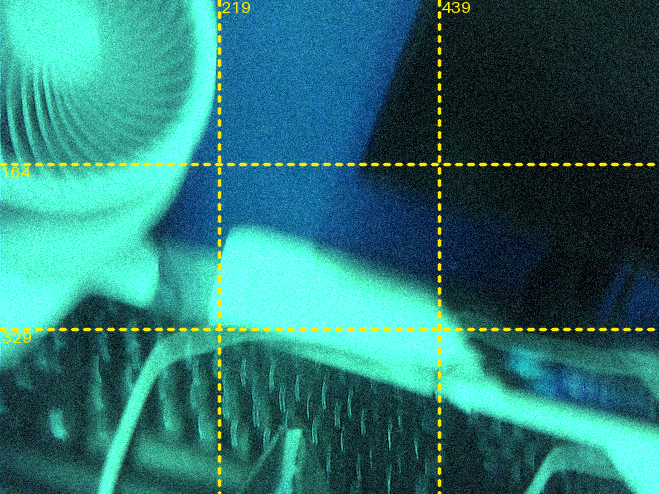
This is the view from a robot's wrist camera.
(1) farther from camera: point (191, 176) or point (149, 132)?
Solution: point (191, 176)
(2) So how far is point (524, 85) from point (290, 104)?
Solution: 0.256 metres
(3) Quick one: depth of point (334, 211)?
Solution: 0.595 metres
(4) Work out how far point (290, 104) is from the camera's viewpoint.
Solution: 0.539 metres
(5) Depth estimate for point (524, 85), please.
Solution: 0.401 metres
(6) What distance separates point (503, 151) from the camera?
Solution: 0.425 metres
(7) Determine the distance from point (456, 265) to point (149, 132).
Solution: 0.435 metres
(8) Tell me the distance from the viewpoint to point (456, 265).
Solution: 0.631 metres
